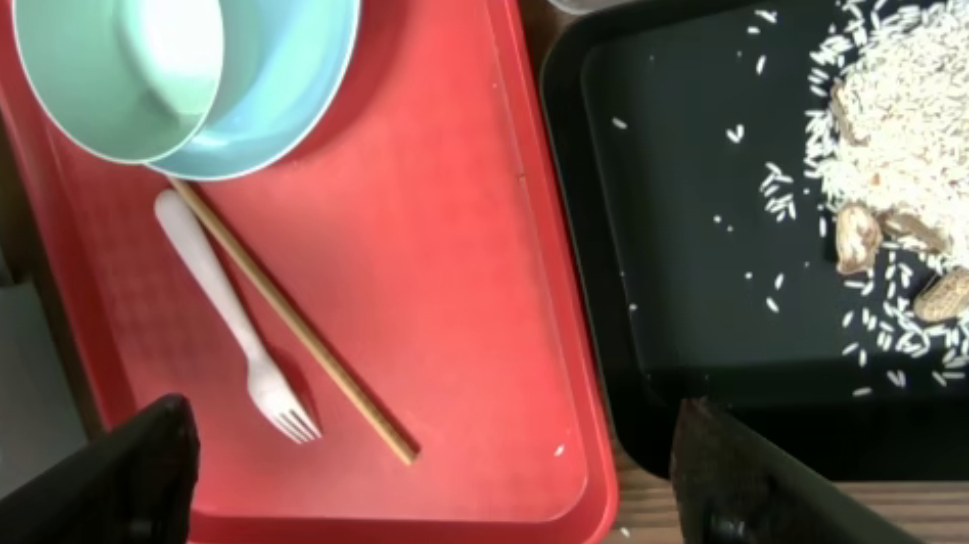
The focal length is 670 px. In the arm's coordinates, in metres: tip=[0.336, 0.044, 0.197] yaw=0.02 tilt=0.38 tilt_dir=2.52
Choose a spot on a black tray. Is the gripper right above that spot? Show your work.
Black tray: at (651, 64)
Where the gripper would land: (576, 184)
Error right in the picture ≈ 0.026 m
Error up in the picture ≈ 0.046 m
Picture right, in the arm's axes = (cos(yaw), sin(yaw)) = (cos(0.02), sin(0.02)) = (1.000, 0.020)
Picture up, in the arm's axes = (-sin(yaw), cos(yaw)) = (-0.020, 1.000)
Move = error right × picture right + error up × picture up = 0.026 × (1.000, 0.020) + 0.046 × (-0.020, 1.000) = (0.025, 0.047) m
New position = tip + move = (0.336, 0.044) + (0.025, 0.047) = (0.361, 0.091) m
Length of the move = √(0.025² + 0.047²) = 0.053 m
Lined up (within 0.02 m)? 0.053 ≥ 0.02, so no
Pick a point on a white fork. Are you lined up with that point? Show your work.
White fork: at (272, 397)
Where the gripper would land: (576, 184)
Error right in the picture ≈ -0.156 m
Error up in the picture ≈ -0.131 m
Picture right, in the arm's axes = (cos(yaw), sin(yaw)) = (cos(0.02), sin(0.02)) = (1.000, 0.020)
Picture up, in the arm's axes = (-sin(yaw), cos(yaw)) = (-0.020, 1.000)
Move = error right × picture right + error up × picture up = -0.156 × (1.000, 0.020) + (-0.131) × (-0.020, 1.000) = (-0.153, -0.134) m
New position = tip + move = (0.336, 0.044) + (-0.153, -0.134) = (0.183, -0.090) m
Length of the move = √((-0.153)² + (-0.134)²) = 0.203 m
Lined up (within 0.02 m)? 0.203 ≥ 0.02, so no
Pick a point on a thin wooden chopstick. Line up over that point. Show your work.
Thin wooden chopstick: at (287, 311)
Where the gripper would land: (576, 184)
Error right in the picture ≈ -0.147 m
Error up in the picture ≈ -0.082 m
Picture right, in the arm's axes = (cos(yaw), sin(yaw)) = (cos(0.02), sin(0.02)) = (1.000, 0.020)
Picture up, in the arm's axes = (-sin(yaw), cos(yaw)) = (-0.020, 1.000)
Move = error right × picture right + error up × picture up = -0.147 × (1.000, 0.020) + (-0.082) × (-0.020, 1.000) = (-0.145, -0.085) m
New position = tip + move = (0.336, 0.044) + (-0.145, -0.085) = (0.191, -0.041) m
Length of the move = √((-0.145)² + (-0.085)²) = 0.168 m
Lined up before the move (within 0.02 m)? 0.168 ≥ 0.02, so no
